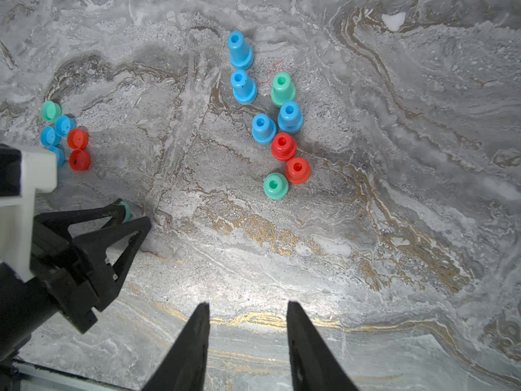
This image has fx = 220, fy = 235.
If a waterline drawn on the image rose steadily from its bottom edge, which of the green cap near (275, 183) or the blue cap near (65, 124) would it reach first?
the green cap
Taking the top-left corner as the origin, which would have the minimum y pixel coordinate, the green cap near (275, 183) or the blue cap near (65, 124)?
the blue cap
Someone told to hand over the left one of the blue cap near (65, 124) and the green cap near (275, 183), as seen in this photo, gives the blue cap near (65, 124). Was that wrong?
no
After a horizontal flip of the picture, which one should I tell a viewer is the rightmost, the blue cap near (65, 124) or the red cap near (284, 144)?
the blue cap
